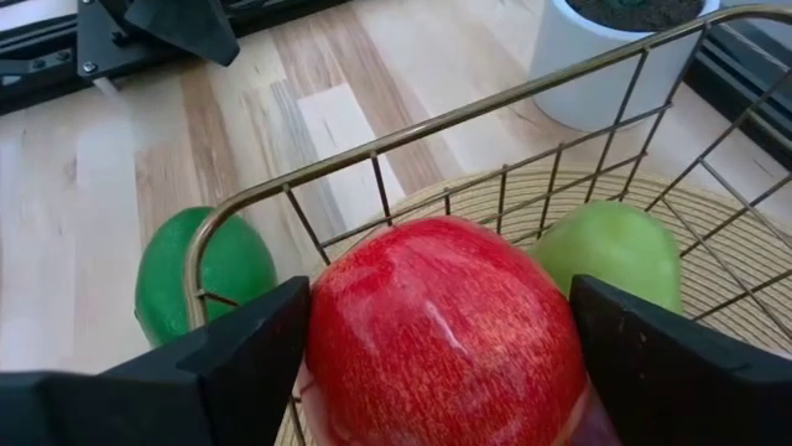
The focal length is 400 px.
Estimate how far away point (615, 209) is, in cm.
15.8
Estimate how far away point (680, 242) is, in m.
0.237
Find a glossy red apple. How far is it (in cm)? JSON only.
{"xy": [443, 335], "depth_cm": 8.3}
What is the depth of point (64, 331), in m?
0.241
